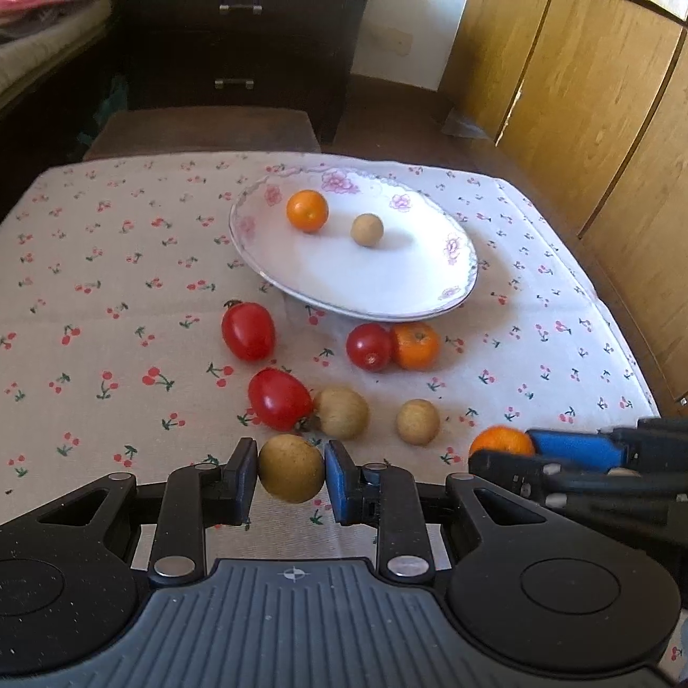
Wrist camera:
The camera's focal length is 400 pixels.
In the OpenGL convention, where the camera looks down the negative z axis, which object has the more negative z value, the red fruit @ <246, 323> or the brown round fruit @ <290, 467>?
The red fruit
If a waterline drawn on the image rose steadily from its bottom edge, which of the dark drawer chest or the red fruit @ <246, 323> would it reach first?
The red fruit
